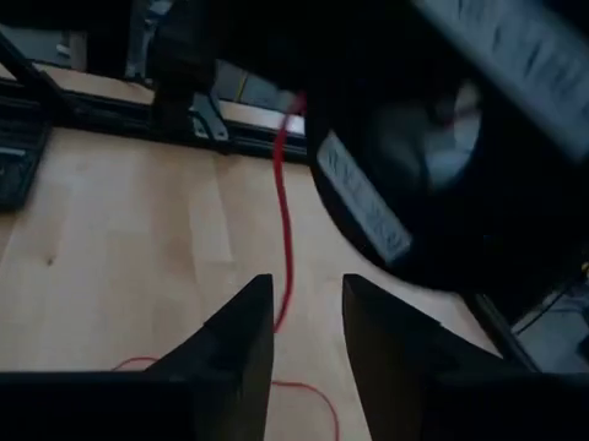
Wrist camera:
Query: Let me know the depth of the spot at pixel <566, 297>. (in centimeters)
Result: 225.2 cm from the camera.
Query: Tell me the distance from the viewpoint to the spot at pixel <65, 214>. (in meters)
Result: About 0.399 m from the camera.
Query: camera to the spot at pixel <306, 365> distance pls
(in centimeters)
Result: It's roughly 36.8 cm from the lens.
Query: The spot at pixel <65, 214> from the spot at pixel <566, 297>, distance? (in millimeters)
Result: Close to 2566 mm.
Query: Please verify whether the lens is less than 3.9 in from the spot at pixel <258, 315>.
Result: yes
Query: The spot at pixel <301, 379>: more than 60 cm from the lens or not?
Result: no
